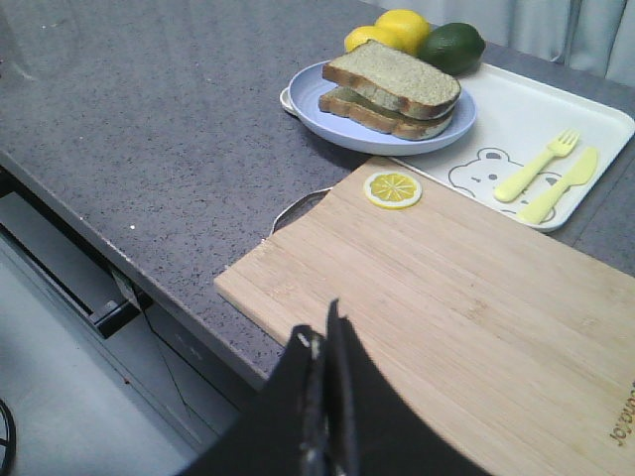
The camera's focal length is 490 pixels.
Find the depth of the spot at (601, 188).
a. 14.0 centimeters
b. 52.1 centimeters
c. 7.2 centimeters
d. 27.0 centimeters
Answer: b
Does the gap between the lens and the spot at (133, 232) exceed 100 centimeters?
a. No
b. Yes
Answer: a
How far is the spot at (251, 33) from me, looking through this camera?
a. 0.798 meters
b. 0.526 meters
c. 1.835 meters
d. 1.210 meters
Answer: a
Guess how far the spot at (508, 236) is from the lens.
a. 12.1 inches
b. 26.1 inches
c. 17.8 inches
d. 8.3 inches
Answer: c
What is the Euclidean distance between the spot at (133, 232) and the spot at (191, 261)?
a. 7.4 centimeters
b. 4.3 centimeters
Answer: a
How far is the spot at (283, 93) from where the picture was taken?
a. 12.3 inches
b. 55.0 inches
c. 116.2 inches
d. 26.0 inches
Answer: d
